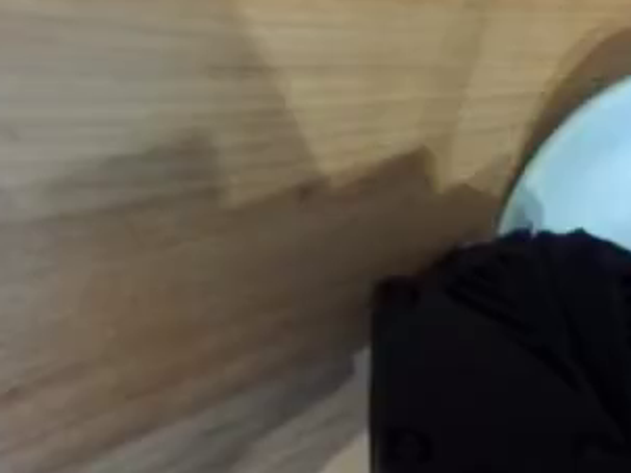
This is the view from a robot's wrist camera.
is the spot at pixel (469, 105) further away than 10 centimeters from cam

yes

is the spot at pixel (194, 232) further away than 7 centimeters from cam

yes

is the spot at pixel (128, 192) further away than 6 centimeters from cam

yes

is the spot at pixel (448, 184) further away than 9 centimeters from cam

yes

